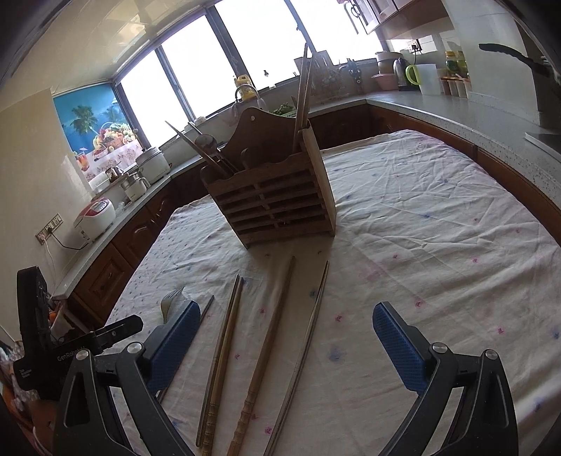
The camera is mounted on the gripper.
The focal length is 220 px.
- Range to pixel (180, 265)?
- ~373 mm
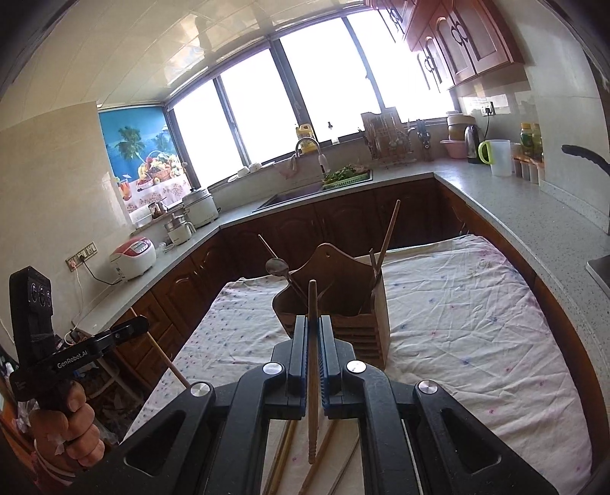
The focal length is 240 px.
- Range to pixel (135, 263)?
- ~1097 mm
